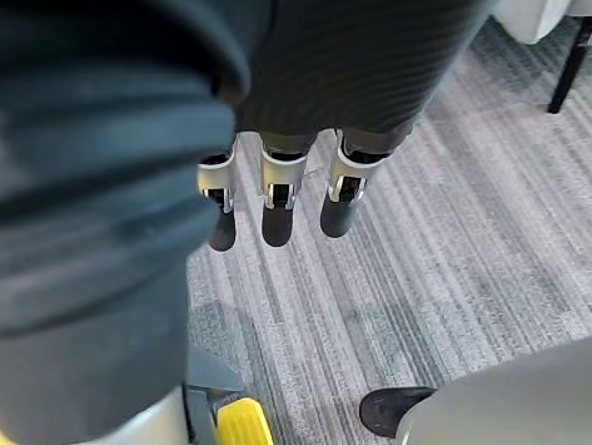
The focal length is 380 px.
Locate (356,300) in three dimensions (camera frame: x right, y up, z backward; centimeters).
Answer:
(9.6, -12.6, -61.0)

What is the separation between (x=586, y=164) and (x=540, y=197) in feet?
0.279

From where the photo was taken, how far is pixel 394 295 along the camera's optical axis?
60.3cm

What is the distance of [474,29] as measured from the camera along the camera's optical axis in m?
0.071

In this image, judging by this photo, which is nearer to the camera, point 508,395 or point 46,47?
point 46,47

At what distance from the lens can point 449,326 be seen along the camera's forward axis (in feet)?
1.870

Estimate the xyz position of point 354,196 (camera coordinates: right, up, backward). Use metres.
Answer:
(0.024, 0.010, -0.159)

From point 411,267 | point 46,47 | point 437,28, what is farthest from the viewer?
point 411,267

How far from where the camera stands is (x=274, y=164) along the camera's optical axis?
141mm

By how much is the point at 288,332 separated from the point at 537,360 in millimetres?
478

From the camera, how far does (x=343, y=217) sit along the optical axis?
0.172 metres

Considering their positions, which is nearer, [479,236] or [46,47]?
[46,47]

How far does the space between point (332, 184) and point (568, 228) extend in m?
0.588

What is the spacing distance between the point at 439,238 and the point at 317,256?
0.642 feet

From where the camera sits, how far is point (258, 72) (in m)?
0.065

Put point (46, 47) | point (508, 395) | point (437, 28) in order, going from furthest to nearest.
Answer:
point (508, 395)
point (437, 28)
point (46, 47)

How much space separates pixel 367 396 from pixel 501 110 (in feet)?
1.737

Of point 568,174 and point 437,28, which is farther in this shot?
point 568,174

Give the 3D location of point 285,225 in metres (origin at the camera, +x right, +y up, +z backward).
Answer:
(-0.005, -0.001, -0.176)

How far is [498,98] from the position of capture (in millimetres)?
718

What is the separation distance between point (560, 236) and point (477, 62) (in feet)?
1.160

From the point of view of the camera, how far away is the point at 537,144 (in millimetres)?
668

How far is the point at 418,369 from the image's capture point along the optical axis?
1.806 feet
